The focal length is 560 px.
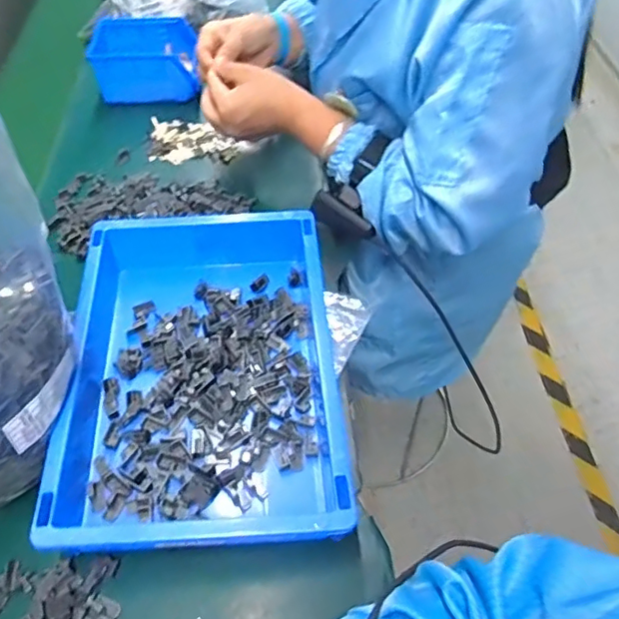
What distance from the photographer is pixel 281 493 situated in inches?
15.97

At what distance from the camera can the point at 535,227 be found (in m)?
0.761

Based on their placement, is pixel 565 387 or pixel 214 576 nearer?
pixel 214 576

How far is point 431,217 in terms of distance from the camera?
54.6 cm

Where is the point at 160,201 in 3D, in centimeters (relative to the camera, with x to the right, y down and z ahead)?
(-17.1, -12.2, 63.7)

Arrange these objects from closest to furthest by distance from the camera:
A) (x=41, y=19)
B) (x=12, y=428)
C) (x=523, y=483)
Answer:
1. (x=12, y=428)
2. (x=41, y=19)
3. (x=523, y=483)

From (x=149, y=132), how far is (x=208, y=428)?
47.7 centimetres

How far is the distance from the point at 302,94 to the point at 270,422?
1.135 ft

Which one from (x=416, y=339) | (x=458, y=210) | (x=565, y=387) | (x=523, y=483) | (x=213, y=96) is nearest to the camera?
(x=458, y=210)

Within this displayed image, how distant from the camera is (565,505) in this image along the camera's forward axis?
45.42 inches

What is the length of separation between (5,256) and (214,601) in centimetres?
28.9

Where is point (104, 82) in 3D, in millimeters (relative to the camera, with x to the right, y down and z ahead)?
(-284, -311, 775)

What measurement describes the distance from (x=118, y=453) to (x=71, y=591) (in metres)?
0.102

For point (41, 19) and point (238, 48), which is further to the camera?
point (41, 19)

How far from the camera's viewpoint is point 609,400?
4.535 feet

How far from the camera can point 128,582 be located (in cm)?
37.5

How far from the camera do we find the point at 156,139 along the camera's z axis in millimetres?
739

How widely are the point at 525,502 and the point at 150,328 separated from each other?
37.17 inches

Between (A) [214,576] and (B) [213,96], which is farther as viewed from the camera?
(B) [213,96]

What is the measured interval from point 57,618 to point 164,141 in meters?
0.574

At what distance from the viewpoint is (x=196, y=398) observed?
1.492ft

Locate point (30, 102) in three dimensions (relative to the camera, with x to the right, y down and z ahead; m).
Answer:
(-0.524, -0.386, 1.043)

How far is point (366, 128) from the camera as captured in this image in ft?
1.909
